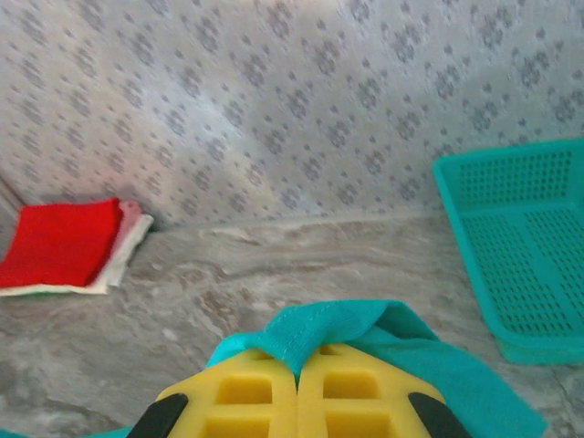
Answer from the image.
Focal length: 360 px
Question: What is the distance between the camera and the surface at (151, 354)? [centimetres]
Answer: It's roughly 55.2 centimetres from the lens.

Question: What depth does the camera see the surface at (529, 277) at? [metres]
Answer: Its depth is about 0.502 metres.

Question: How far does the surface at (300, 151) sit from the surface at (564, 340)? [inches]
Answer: Roughly 18.3 inches.

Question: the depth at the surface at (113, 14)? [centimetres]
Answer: Around 54.6 centimetres.

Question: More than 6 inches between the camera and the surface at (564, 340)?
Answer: yep

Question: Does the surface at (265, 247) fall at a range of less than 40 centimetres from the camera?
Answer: nope

